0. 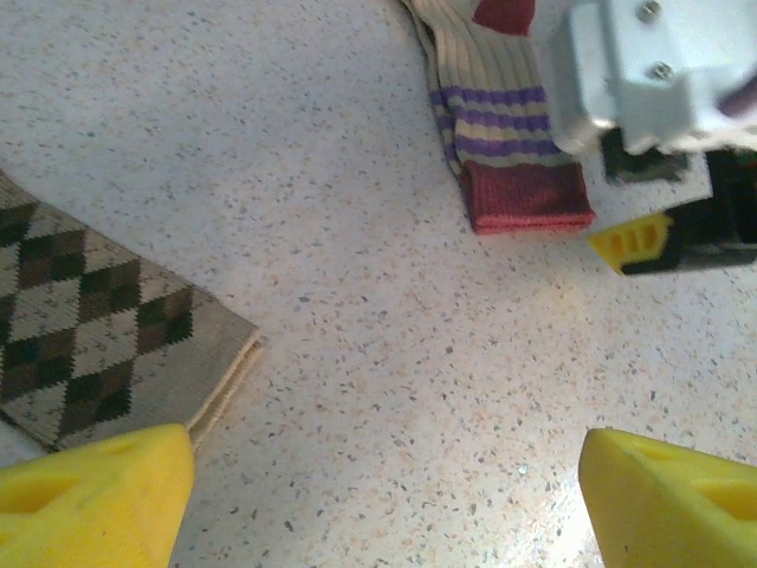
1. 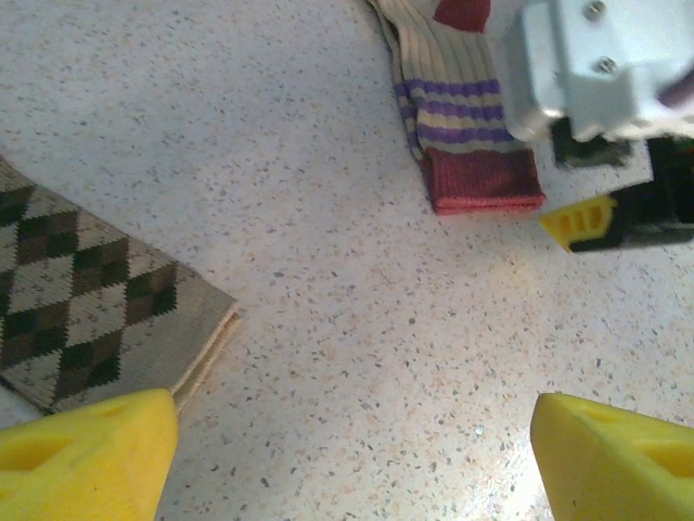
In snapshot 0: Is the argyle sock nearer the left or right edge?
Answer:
left
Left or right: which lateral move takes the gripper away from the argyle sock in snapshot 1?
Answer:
right
